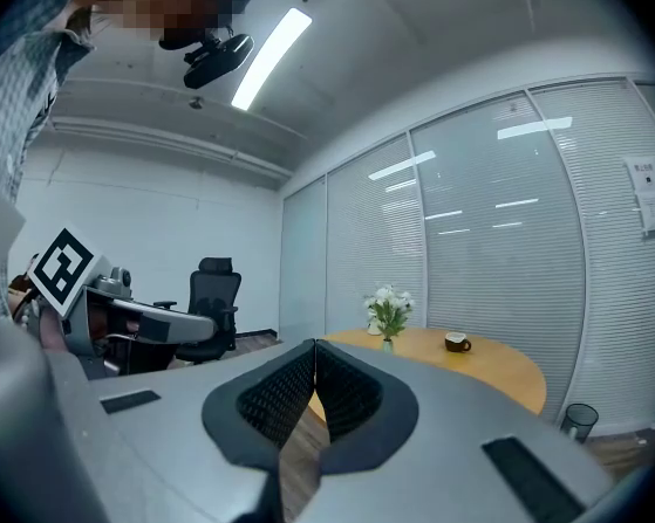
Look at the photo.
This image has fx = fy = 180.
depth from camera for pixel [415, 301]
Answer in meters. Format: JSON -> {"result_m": 1.232}
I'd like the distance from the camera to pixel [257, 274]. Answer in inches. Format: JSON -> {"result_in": 100.5}
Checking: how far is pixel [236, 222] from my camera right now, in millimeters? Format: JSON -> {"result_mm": 2413}
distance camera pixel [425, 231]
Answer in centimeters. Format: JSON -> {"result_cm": 120.8}
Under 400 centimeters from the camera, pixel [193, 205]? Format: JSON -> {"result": true}
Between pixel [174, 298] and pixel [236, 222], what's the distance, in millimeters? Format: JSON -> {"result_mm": 1382}
